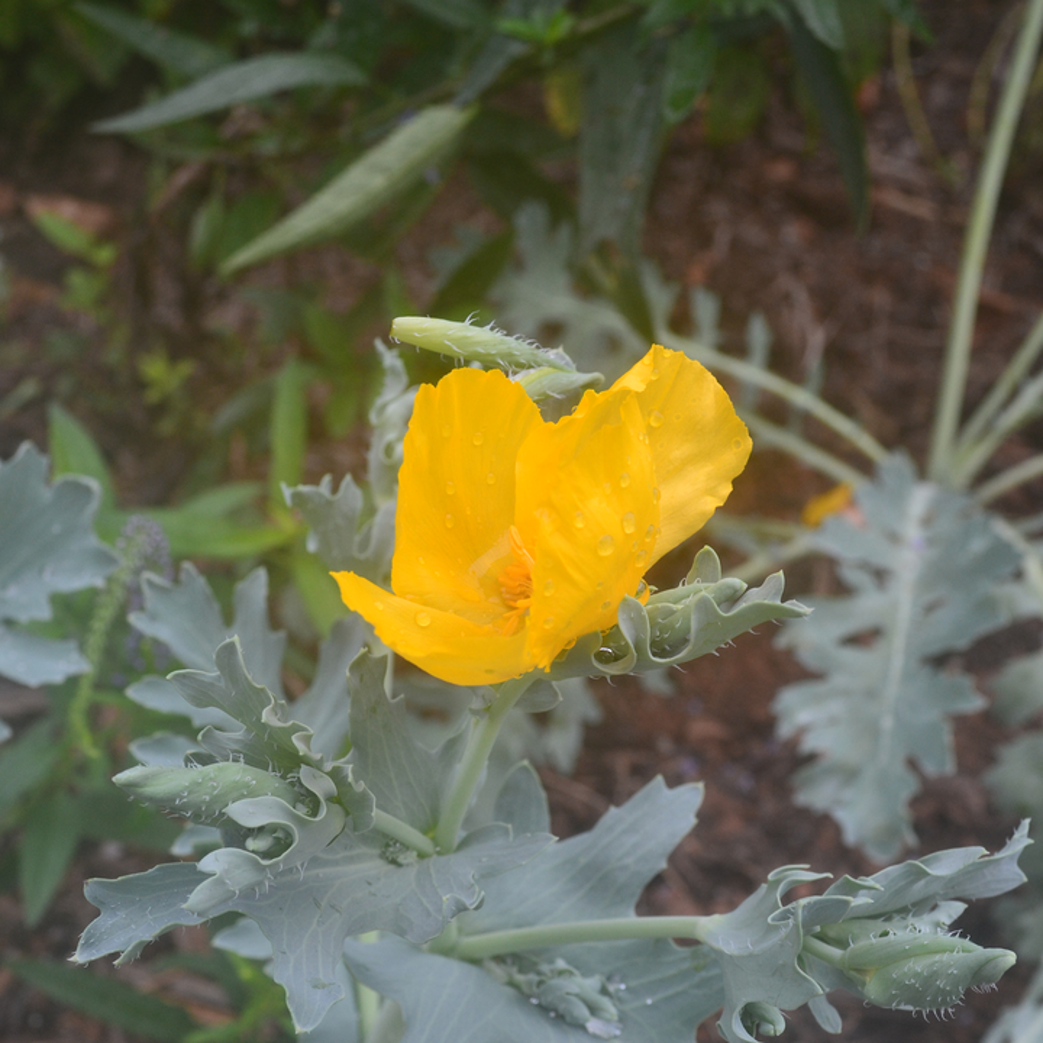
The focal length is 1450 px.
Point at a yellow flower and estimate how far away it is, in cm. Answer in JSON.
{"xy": [542, 513], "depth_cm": 19.0}
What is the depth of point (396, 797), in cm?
23.2
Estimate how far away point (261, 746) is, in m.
0.212
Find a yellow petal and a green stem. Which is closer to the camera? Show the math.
Yellow petal: at (584, 519), depth ≈ 18.6 cm
Green stem: at (577, 935), depth ≈ 23.2 cm
Comparison: 18.6 < 23.2
Closer to the camera: yellow petal
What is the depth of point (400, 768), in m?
0.230
